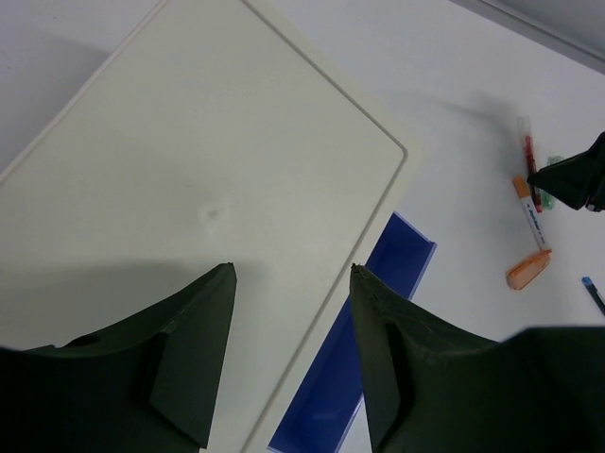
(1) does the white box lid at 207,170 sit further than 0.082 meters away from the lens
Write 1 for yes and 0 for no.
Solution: 1
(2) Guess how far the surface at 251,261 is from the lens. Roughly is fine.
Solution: Estimated at 0.19 meters.
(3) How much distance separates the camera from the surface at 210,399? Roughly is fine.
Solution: Maybe 0.12 meters.
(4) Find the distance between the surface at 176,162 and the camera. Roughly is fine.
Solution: About 0.18 meters from the camera.
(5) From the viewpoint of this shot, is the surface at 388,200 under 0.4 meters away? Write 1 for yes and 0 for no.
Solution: 1
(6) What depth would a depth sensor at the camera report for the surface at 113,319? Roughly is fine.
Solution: I'd say 0.17 meters.
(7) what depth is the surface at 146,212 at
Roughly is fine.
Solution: It's about 0.17 meters away.
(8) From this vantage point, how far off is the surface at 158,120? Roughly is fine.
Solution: Around 0.18 meters.
